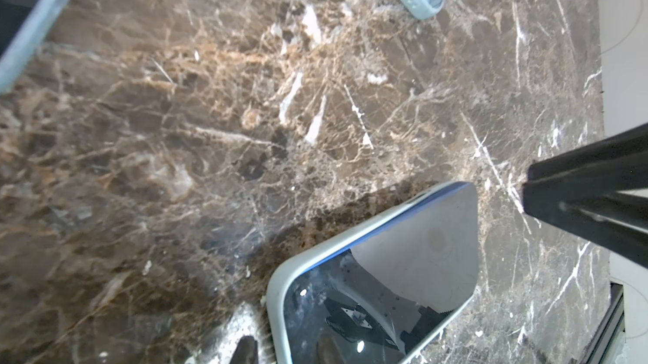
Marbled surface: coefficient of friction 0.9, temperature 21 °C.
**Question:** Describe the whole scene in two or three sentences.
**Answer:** A glossy, dark-faced device with a pale rim lies on a brown marble-patterned surface with white and tan veins. Parts of other pale blue-grey items show at the top left corner and the top edge. Black gripper parts reach in from the right, next to a light-colored area beyond the surface.

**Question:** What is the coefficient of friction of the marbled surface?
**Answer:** The marbled surface's coefficient of friction is 0.9.

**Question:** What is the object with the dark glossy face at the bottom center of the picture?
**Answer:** It looks like a smartphone in a pale case.

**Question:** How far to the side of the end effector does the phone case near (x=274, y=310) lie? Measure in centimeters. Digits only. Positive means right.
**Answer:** -0.3

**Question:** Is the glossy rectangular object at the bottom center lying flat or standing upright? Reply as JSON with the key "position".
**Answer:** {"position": "lying flat"}

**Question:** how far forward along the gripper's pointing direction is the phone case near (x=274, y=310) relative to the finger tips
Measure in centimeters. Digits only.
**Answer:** 1.9

